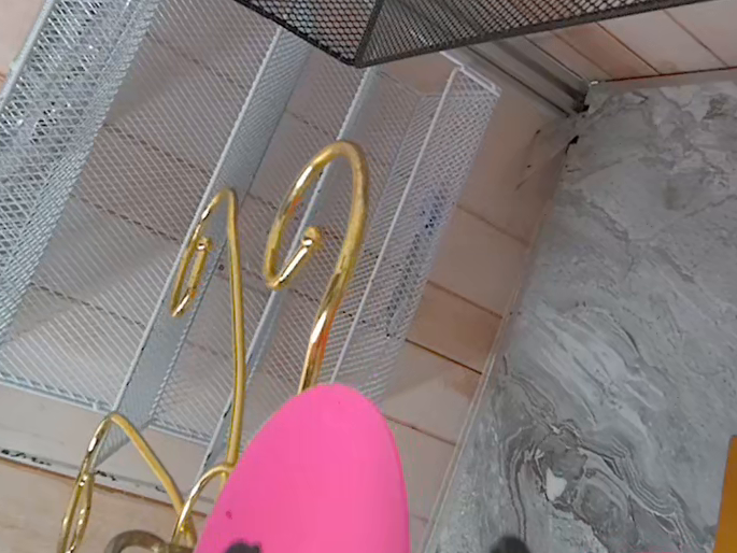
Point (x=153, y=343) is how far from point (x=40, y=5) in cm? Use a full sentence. A straight line from point (x=40, y=5) to point (x=153, y=343) would be 25.1 centimetres long.
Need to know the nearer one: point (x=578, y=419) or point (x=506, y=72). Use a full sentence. In the depth comparison of point (x=578, y=419) and point (x=506, y=72), the closer one is point (x=578, y=419).
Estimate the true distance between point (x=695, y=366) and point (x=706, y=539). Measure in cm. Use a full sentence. Taking depth into account, point (x=695, y=366) and point (x=706, y=539) are 9.6 centimetres apart.
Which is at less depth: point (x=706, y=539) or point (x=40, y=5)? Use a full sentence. From the camera's viewpoint, the closer of point (x=706, y=539) and point (x=40, y=5) is point (x=706, y=539).
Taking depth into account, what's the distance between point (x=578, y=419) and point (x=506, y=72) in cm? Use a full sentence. The vector from point (x=578, y=419) to point (x=506, y=72) has a length of 30.2 centimetres.
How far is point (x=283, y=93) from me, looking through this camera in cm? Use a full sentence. The depth of point (x=283, y=93) is 57.7 centimetres.
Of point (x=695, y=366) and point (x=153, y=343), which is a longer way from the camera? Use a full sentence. Seen from the camera, of point (x=695, y=366) and point (x=153, y=343) the further one is point (x=153, y=343).
